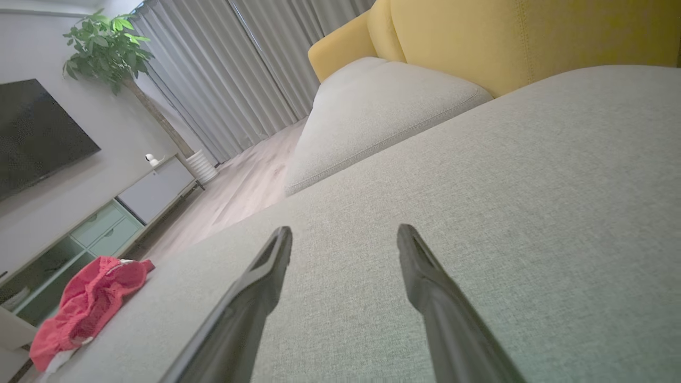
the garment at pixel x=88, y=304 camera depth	450 millimetres.
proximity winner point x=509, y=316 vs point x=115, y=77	Point x=509, y=316.
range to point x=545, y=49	449 millimetres.
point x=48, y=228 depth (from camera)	1830 millimetres.
